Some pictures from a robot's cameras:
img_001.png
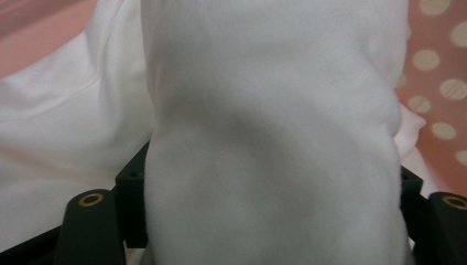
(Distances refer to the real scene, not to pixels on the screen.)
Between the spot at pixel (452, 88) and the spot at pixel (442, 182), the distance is 4.4 centimetres.
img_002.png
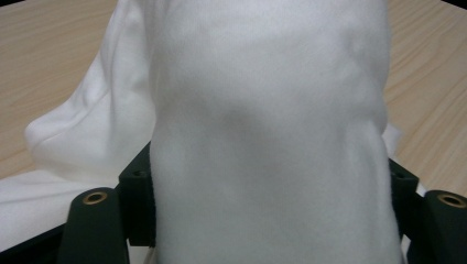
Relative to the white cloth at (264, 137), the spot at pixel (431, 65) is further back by 14.3 centimetres.
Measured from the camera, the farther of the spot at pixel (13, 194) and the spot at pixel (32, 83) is the spot at pixel (32, 83).
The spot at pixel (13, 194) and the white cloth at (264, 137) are 14.3 centimetres apart.
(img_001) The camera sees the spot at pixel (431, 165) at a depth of 10.8 centimetres.
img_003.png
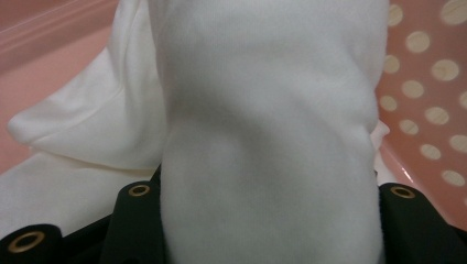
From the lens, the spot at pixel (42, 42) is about 14.3 centimetres away.
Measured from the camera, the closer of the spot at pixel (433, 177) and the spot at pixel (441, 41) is the spot at pixel (441, 41).
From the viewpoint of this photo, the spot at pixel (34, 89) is 13.6 centimetres away.
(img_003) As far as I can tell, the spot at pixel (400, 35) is 9.9 centimetres from the camera.
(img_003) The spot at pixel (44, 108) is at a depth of 12.0 centimetres.
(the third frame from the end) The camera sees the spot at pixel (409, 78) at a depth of 10.2 centimetres.
